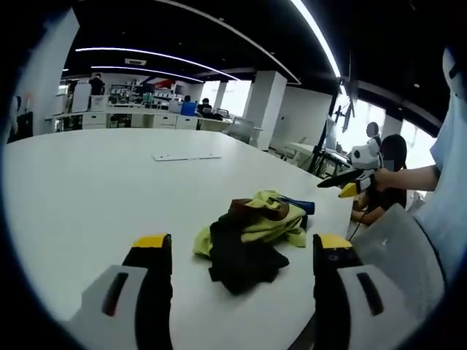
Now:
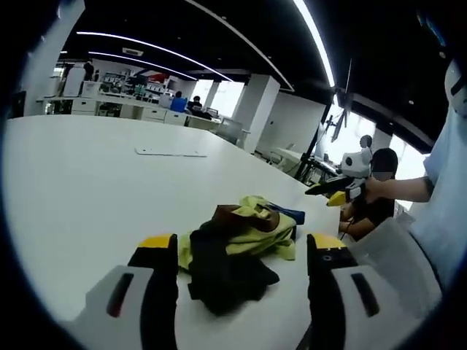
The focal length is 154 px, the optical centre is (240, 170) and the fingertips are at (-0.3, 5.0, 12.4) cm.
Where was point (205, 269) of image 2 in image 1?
[223, 256]
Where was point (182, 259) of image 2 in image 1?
[203, 248]
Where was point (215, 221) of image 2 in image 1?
[231, 214]
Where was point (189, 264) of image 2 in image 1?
[210, 251]
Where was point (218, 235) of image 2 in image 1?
[234, 226]
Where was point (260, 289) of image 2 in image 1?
[272, 272]
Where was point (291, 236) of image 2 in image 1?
[301, 225]
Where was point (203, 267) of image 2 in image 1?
[222, 254]
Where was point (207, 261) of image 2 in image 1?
[225, 248]
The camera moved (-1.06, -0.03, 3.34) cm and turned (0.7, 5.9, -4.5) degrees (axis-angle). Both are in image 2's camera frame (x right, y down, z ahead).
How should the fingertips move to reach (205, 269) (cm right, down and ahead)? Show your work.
In image 1: (223, 256)
Lens distortion: too large to triangulate
Estimated depth ≈ 14.5 cm
Right of the camera ≈ -3.9 cm
Down from the camera ≈ 11.2 cm
Offset = (right, down, depth) − fingertips = (-3.9, 11.2, 14.5) − (-0.3, 5.0, 12.4) = (-3.6, 6.2, 2.1) cm
Between the fingers? no
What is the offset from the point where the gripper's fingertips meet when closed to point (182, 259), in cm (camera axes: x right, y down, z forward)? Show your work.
In image 1: (203, 248)
Lens distortion: too large to triangulate
Estimated depth ≈ 16.3 cm
Right of the camera ≈ -7.4 cm
Down from the camera ≈ 11.4 cm
Offset = (right, down, depth) − fingertips = (-7.4, 11.4, 16.3) − (-0.3, 5.0, 12.4) = (-7.1, 6.4, 3.9) cm
Between the fingers? no
